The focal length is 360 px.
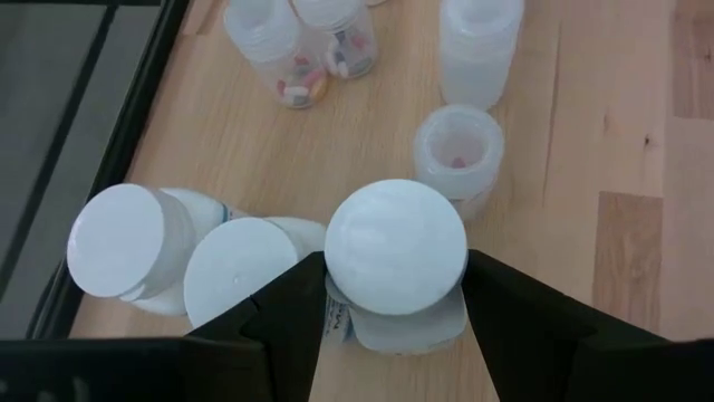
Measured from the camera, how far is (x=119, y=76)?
1.630m

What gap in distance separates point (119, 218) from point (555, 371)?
5.23 inches

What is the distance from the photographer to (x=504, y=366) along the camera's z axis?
8.0 centimetres

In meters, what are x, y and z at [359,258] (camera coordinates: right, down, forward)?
(0.000, 0.015, 0.100)

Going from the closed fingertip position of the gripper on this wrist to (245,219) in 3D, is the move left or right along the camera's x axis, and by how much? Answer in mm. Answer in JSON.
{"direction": "left", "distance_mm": 46}

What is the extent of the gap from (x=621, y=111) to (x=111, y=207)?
38.4 centimetres

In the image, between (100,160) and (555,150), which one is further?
(100,160)

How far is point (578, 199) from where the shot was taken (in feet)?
1.012

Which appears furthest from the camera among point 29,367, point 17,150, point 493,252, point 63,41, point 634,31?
point 63,41

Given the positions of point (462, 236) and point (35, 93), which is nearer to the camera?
point (462, 236)

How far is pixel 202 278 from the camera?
11.2 cm

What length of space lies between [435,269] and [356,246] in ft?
0.073

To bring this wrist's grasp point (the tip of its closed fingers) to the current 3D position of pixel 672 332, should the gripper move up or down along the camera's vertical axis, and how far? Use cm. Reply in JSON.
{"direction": "down", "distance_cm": 7.7}

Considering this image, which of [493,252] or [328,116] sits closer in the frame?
[493,252]

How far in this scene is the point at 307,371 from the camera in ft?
0.274

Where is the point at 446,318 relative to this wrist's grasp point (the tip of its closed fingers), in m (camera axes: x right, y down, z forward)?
(0.017, 0.016, 0.003)

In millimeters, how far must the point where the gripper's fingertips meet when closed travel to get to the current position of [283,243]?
34

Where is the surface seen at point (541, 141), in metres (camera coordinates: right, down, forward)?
(0.165, -0.058, 0.328)

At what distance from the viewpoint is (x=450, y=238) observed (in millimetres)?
97

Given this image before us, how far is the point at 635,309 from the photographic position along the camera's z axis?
0.915 feet

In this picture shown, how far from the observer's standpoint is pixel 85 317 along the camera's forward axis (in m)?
0.383

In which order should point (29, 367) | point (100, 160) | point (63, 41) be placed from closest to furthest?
point (29, 367) < point (100, 160) < point (63, 41)

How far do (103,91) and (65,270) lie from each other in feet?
5.327

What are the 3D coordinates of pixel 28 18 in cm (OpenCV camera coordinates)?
(-173.8, -97.6, 188.1)

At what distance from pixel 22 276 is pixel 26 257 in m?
0.077

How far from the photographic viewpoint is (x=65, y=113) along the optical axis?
1645mm

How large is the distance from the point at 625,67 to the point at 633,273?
18.7 cm
